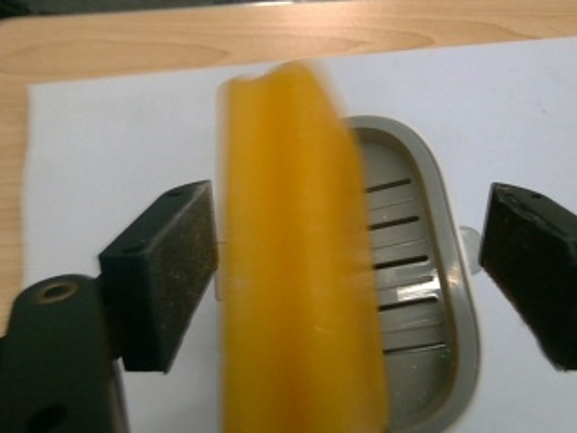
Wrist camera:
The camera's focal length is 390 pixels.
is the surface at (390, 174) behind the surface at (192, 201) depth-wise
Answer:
Yes.
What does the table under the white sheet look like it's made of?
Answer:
It looks like light-coloured wood or a wood-effect laminate.
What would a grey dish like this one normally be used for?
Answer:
Most likely holding soap
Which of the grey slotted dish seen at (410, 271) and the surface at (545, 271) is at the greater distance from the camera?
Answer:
grey slotted dish seen at (410, 271)
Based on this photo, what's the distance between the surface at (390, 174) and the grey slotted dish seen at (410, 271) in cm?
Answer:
4.3
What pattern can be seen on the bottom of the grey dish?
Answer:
It has a row of parallel dark slots.
